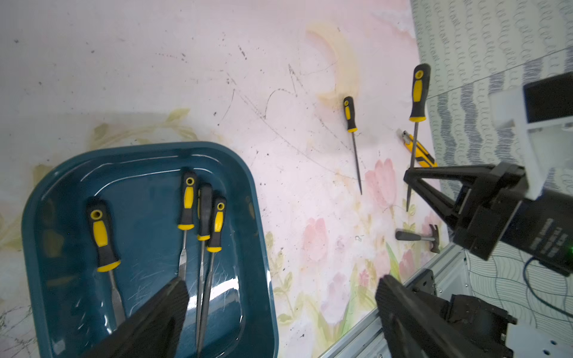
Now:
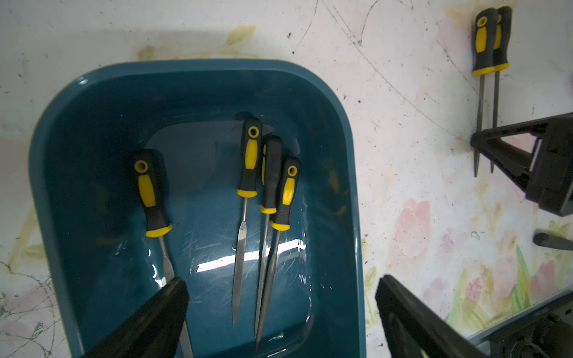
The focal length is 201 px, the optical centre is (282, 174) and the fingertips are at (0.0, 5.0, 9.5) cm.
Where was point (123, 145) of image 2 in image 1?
[77, 197]
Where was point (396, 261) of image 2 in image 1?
[306, 265]
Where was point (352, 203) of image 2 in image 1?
[259, 229]
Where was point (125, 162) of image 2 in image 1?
[78, 210]
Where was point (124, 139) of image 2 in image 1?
[77, 193]
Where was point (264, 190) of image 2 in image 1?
[199, 223]
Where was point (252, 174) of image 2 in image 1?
[190, 211]
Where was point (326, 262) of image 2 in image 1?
[251, 274]
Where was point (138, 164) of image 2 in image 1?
[94, 213]
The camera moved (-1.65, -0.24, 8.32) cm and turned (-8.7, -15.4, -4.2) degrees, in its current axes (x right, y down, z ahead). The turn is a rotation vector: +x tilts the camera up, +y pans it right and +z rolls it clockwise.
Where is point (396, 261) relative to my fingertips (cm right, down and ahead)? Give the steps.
Match in image 1: (306, 265)
Lens distortion: small
Without the rotation = (306, 265) rotated by (8.7, 15.4, 4.2) degrees = (355, 238)
Parallax in x = 355 − 396 = -41 px
Pixels from centre = 355 − 282 = 73 px
Depth = (focal length × move right − pixels from centre × move ahead) / parallax = (201 × (-1.65) − 73 × 8.32) / (-41) = (-331.65 − 607.36) / (-41) = -939.01 / (-41) = 22.9 cm
Right of the camera ≈ 13.1 cm
Down from the camera ≈ 9.3 cm
From the fingertips = (right, down, depth) − fingertips = (13.1, 9.3, 22.9) − (0.0, 5.0, 9.5) = (13.1, 4.3, 13.4) cm
Between the fingers? no
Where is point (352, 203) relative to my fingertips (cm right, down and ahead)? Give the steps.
Match in image 1: (259, 229)
Lens distortion: small
Without the rotation = (259, 229) rotated by (8.7, 15.4, 4.2) degrees = (311, 197)
Parallax in x = 311 − 352 = -41 px
Pixels from centre = 311 − 282 = 29 px
Depth = (focal length × move right − pixels from centre × move ahead) / parallax = (201 × (-1.65) − 29 × 8.32) / (-41) = (-331.65 − 241.28) / (-41) = -572.93 / (-41) = 14.0 cm
Right of the camera = (x − centre x) × depth / focal length = (352 − 282) × 14.0 / 201 = 4.9 cm
Down from the camera = (y − centre y) × depth / focal length = (203 − 174) × 14.0 / 201 = 2.0 cm
From the fingertips = (right, down, depth) − fingertips = (4.9, 2.0, 14.0) − (0.0, 5.0, 9.5) = (4.9, -3.0, 4.5) cm
Between the fingers? no
